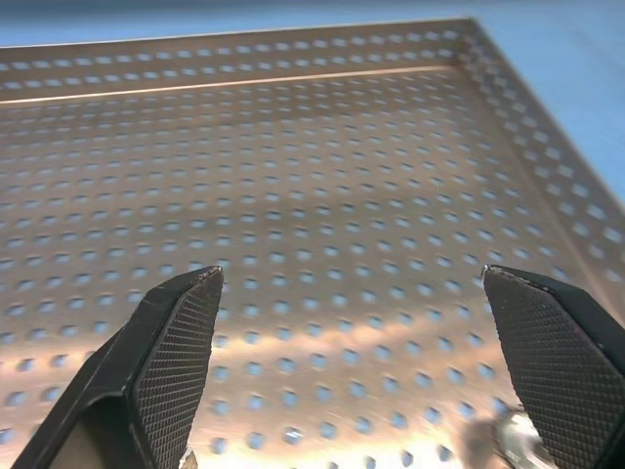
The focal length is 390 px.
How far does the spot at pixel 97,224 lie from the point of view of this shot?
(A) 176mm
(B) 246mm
B
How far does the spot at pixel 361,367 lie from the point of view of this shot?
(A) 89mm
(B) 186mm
B
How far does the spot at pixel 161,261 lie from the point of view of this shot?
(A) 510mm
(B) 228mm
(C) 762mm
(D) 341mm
B
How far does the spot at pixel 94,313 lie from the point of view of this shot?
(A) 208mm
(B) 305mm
A
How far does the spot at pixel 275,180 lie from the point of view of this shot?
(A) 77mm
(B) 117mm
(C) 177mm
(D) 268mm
D
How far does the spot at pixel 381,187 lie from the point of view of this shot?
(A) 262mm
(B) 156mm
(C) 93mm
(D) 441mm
A
